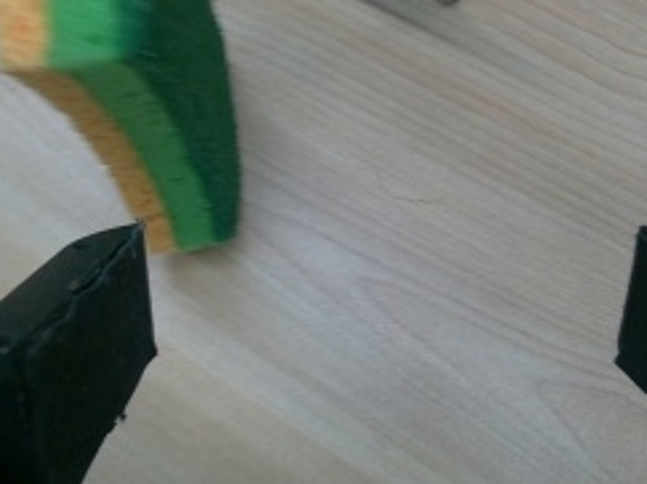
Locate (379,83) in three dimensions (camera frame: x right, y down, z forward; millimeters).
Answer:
(20, -56, 201)

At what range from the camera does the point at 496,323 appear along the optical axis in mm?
176

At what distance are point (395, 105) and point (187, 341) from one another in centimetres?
10.4

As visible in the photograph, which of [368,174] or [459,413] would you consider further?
[368,174]

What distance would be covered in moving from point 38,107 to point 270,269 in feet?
0.319

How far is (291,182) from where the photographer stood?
0.189 meters

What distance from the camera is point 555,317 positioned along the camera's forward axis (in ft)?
0.580

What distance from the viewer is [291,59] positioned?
0.203 m

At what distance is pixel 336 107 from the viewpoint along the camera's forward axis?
0.198 metres

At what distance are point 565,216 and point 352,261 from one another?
0.072 meters

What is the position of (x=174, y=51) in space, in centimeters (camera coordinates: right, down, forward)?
(-2.9, -3.7, 11.0)

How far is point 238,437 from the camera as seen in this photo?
0.164 metres

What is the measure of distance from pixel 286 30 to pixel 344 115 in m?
0.041

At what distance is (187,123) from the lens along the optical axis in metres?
0.119

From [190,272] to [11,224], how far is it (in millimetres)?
58

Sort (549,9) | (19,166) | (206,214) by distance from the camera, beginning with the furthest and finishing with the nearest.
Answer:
(549,9)
(19,166)
(206,214)

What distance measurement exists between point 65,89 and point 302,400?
107 millimetres

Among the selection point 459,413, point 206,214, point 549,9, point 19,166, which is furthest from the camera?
point 549,9

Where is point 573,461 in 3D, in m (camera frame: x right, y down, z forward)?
(0.071, 0.062, 0.164)

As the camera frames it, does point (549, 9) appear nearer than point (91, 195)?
No

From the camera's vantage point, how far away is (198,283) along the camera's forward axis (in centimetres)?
17.8

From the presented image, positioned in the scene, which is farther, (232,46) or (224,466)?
(232,46)

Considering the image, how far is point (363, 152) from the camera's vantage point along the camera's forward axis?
0.193m
